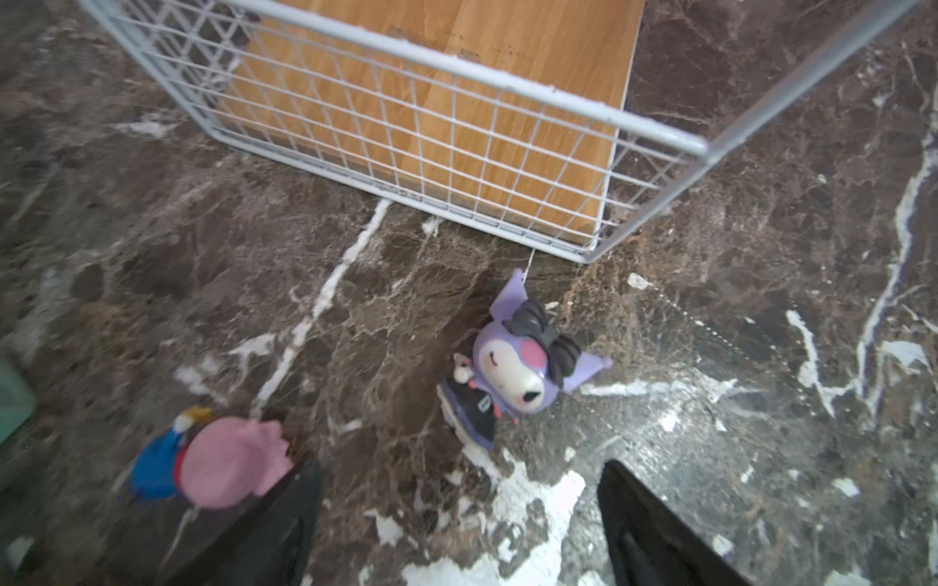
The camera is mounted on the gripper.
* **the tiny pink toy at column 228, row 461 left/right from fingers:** left 0.08 m
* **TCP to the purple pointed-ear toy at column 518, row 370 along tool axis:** 0.03 m
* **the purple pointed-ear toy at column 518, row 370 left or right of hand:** right
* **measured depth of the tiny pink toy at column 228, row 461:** 0.12 m
